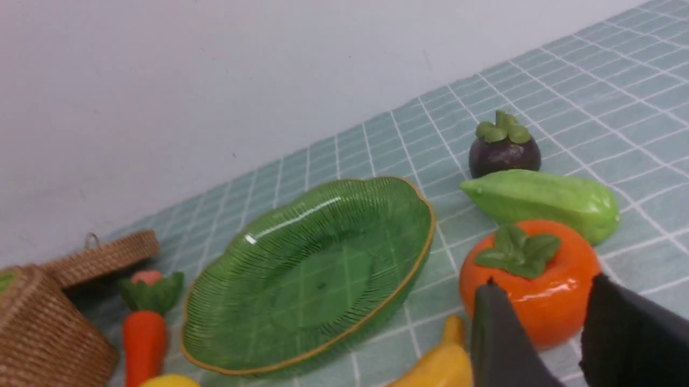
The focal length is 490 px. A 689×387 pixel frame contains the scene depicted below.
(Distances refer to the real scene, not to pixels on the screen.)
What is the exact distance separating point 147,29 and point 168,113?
128 mm

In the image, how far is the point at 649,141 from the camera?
0.433 meters

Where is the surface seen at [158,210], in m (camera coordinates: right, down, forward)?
(-0.338, 0.014, 0.842)

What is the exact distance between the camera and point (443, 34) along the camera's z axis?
740 mm

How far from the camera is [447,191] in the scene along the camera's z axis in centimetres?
50.2

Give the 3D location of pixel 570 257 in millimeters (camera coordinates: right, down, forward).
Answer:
(127, 33, 290)

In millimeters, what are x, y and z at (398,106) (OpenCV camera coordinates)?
(69, -152, 776)

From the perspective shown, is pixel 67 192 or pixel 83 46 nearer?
pixel 83 46

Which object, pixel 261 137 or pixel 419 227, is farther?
pixel 261 137

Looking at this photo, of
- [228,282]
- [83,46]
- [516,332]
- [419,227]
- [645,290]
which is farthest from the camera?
[83,46]

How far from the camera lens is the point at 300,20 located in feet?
2.317

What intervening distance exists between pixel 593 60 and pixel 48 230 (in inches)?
34.94

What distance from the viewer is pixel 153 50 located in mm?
706

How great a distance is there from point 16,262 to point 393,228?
2.478 ft

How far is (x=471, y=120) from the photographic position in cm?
62.0

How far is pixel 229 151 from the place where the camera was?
801 mm

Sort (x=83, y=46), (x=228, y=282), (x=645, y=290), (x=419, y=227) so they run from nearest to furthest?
(x=645, y=290), (x=419, y=227), (x=228, y=282), (x=83, y=46)

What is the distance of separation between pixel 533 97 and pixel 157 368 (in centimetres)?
50.8

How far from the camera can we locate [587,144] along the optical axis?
467 millimetres

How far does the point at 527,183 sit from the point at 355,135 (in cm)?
39.6

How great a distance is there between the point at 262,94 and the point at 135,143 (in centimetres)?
22.2

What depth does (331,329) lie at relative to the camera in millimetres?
403

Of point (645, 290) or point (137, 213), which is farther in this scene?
point (137, 213)
